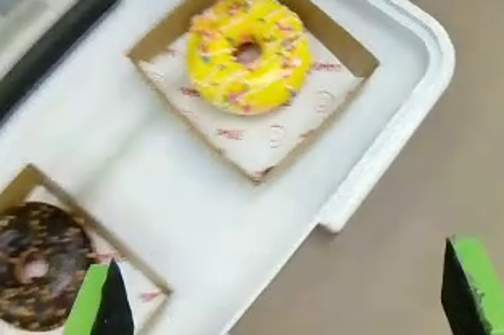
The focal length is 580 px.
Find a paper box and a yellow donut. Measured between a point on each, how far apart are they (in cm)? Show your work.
Paper box: at (264, 142), depth ≈ 42.7 cm
Yellow donut: at (243, 89), depth ≈ 40.9 cm
Gap in the image plane ≈ 4.2 cm
Depth gap = 42.7 - 40.9 = 1.8 cm
Total distance = sqrt(gap in the image plane^2 + depth gap^2) = sqrt(4.2^2 + 1.8^2) = 4.6 cm
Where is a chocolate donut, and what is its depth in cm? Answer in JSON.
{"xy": [33, 253], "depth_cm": 36.6}
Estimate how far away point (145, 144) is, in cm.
42.7
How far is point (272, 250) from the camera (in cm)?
39.0
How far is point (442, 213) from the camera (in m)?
0.407
